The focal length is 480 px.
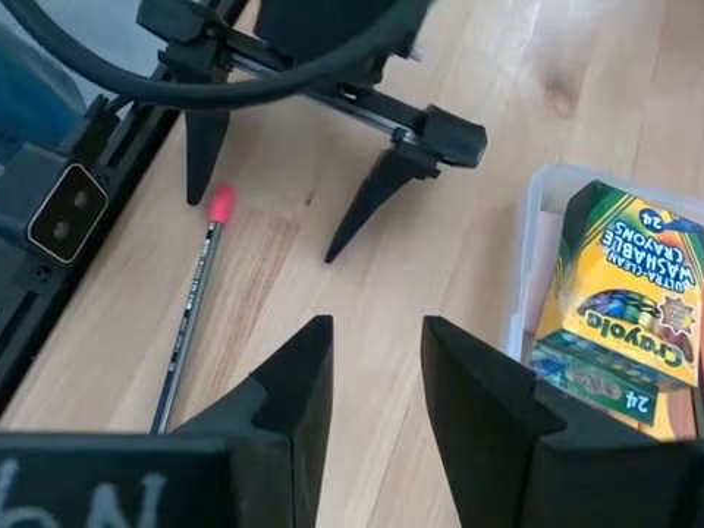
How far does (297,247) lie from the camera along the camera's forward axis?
0.915 feet

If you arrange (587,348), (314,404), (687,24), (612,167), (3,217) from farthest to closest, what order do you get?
1. (687,24)
2. (612,167)
3. (587,348)
4. (3,217)
5. (314,404)

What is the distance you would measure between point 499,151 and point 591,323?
13.0 cm

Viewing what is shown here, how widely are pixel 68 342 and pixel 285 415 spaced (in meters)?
0.231

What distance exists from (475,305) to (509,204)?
0.072m

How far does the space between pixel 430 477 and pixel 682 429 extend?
14.9cm

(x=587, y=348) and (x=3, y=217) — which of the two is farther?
(x=587, y=348)

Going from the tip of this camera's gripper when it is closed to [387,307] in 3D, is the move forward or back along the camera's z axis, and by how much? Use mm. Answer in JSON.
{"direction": "forward", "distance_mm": 167}

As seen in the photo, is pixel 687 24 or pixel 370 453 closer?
pixel 370 453

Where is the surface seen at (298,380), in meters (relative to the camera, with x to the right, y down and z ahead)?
(-0.009, 0.019, 0.075)

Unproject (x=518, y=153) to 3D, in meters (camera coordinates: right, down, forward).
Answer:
(0.111, -0.074, 0.321)

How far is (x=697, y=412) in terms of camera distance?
274 millimetres

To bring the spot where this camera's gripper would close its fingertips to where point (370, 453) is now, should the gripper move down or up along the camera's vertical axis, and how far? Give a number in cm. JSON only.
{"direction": "down", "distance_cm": 8.3}

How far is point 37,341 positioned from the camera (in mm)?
244

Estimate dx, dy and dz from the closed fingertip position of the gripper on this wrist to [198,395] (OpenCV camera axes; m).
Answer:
(-0.087, 0.051, 0.138)

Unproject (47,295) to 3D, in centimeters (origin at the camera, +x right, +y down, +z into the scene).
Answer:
(-16.2, 1.7, 24.3)

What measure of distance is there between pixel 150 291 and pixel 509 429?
23.6 cm

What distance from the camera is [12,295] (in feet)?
0.793

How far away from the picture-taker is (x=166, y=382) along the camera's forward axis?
9.50 inches

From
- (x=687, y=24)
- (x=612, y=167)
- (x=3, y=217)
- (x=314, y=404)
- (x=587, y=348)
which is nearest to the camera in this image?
(x=314, y=404)

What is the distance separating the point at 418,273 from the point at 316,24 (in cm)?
15.2

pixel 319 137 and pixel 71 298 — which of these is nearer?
pixel 71 298

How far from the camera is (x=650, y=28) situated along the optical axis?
371 mm

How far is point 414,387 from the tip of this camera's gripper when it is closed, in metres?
0.167

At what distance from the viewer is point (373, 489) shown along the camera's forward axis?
24.8 cm

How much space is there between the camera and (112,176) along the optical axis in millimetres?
266

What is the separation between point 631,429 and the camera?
0.065 metres
